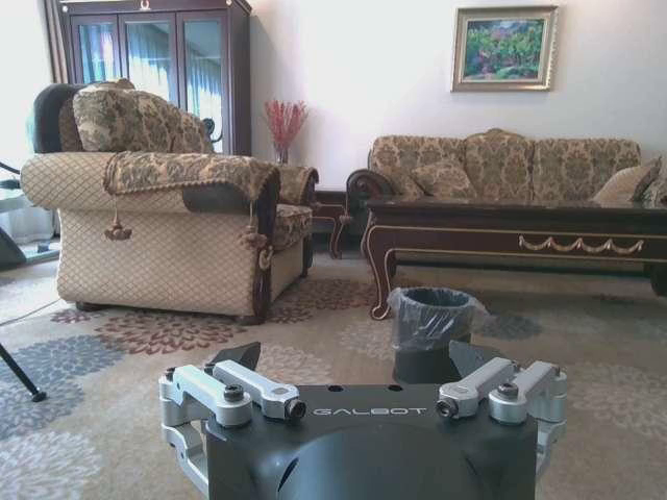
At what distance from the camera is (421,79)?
3535 mm

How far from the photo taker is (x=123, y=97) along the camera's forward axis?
1.70 meters

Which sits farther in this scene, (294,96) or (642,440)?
(294,96)

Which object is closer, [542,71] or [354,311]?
[354,311]

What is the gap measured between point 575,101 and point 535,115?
32.8cm

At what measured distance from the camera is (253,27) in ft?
12.03

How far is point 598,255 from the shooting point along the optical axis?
158.0cm

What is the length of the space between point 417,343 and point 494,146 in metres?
2.62

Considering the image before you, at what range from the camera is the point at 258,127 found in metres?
3.82

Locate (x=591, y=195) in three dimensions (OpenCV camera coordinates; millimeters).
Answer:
(1901, -454, 3050)

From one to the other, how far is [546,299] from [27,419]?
2.18 m

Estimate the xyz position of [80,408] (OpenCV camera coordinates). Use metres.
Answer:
(-0.665, 0.397, 1.057)

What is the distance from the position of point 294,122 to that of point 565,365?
2996 millimetres

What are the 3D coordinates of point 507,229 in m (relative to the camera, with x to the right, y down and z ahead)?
(0.679, -0.105, 1.635)

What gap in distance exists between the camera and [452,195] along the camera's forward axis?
2.94 meters

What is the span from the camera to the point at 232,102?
3416mm

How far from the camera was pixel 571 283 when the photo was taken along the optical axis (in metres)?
2.48

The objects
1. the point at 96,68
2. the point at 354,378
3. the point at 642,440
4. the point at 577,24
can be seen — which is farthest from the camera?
the point at 96,68

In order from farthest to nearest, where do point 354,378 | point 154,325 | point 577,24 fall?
point 577,24, point 154,325, point 354,378

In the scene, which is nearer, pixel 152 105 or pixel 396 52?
pixel 152 105

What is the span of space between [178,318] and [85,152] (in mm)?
745

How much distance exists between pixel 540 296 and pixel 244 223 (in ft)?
5.30

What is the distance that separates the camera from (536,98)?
342.6 cm
